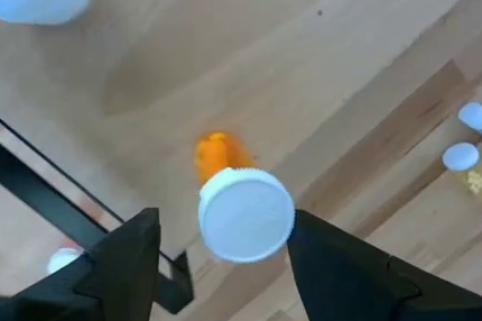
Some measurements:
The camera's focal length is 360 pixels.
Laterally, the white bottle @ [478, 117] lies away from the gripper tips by 9in to the right.
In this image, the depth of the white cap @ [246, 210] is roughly 4in.
